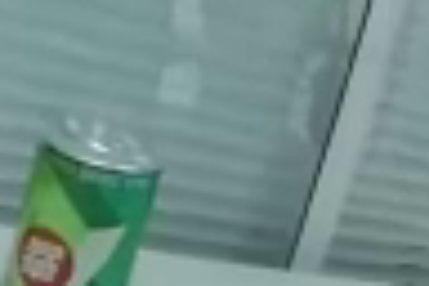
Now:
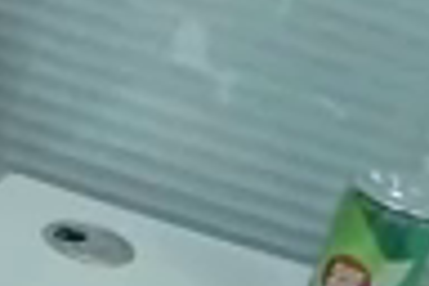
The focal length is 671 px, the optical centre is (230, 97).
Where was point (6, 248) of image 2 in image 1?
out of view
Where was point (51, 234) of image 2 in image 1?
out of view
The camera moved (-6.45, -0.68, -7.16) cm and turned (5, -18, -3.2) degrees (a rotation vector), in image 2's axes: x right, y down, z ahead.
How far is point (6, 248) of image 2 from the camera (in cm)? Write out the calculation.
Match in image 1: out of view, so can't triangulate
Estimated depth ≈ 42.3 cm
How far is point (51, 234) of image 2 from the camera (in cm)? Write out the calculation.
Match in image 1: out of view, so can't triangulate
Estimated depth ≈ 46.5 cm
